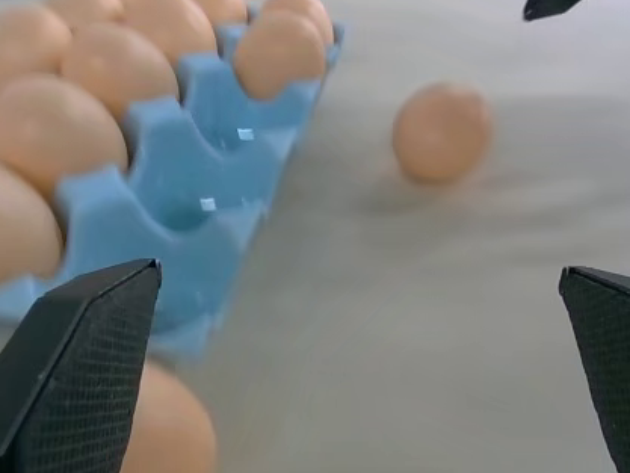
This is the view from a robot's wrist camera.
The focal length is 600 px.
I'd like to know which is nearer the camera: the point at (198,58) or the point at (126,351).
Closer: the point at (126,351)
Check if the point at (114,470) is closer to camera than the point at (420,250). Write 1 for yes and 0 for no.
1
What's the depth to the point at (112,247) (inches)? No need to be exact.
About 7 inches.
What's the z-distance of the point at (355,179) from the camera (inches)? No need to be exact.
It's roughly 11 inches from the lens.
How much distance separates the camera from the point at (305,21) (inches)? No need to be exact.
I'd say 10 inches.
Tell me the distance between the point at (112,247) and the point at (420,250). (Unit: inches) No need to be exact.
roughly 5 inches
